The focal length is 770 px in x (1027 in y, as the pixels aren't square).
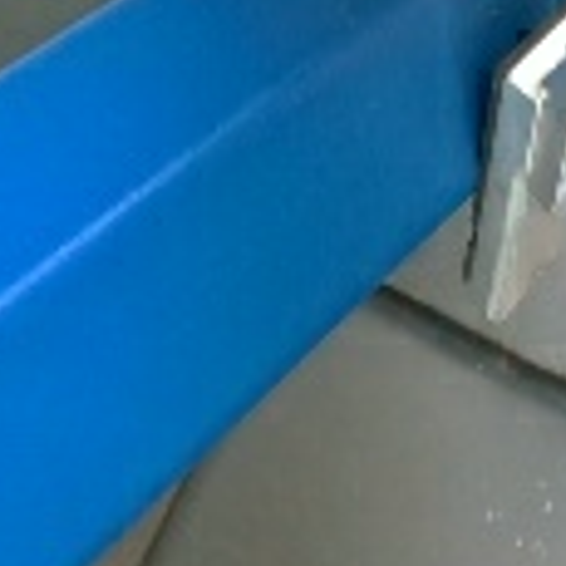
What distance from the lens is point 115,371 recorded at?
10.5cm

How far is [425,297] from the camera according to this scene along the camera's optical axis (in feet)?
1.080

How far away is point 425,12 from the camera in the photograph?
0.122 metres

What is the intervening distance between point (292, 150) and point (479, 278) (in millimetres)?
46

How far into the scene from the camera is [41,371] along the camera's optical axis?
99 mm

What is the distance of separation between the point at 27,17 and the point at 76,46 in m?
0.170

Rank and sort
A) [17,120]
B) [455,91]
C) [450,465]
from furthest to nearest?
[450,465] > [455,91] > [17,120]

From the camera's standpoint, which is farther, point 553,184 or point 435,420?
point 435,420

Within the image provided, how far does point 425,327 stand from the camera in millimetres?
336

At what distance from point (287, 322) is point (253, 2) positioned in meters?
0.037

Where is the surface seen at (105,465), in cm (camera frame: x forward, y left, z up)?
(10.8, 2.4, -1.9)

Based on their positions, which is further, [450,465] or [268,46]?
[450,465]

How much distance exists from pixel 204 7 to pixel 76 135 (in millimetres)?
26

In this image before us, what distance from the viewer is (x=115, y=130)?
4.23 inches

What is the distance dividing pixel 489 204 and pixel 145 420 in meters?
0.065

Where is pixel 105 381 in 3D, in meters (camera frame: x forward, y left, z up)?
(0.105, 0.023, -0.010)

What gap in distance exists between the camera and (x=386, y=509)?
297 mm

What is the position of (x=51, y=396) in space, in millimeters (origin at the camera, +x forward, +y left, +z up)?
(101, 29, -11)

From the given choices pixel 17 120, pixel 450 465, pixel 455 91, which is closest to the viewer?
pixel 17 120

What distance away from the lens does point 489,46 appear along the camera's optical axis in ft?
0.434

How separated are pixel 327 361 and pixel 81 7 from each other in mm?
142

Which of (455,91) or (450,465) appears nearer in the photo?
(455,91)

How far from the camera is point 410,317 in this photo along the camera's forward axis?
339mm
